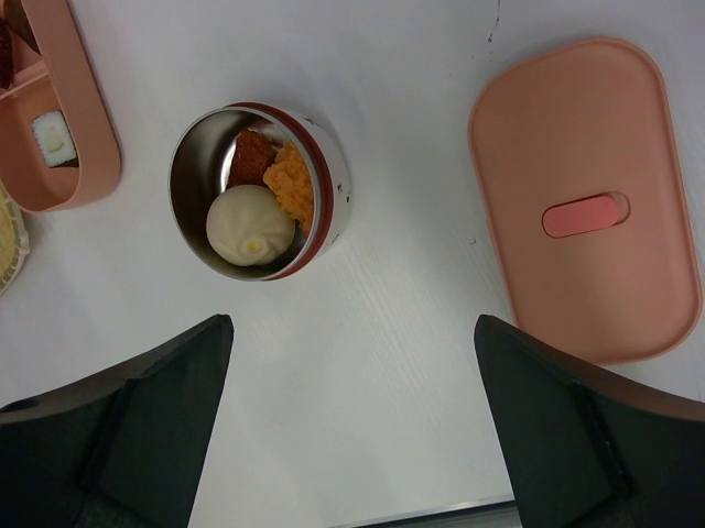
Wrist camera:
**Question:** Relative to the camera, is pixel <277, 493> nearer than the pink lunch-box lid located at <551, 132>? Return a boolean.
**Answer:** false

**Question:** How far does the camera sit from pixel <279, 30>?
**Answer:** Looks like 29.0 cm.

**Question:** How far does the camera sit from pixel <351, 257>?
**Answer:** About 31.5 cm.

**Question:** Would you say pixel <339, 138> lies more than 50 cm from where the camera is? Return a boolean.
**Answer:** false

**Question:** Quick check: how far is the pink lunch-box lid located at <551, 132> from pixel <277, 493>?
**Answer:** Around 37.9 cm.

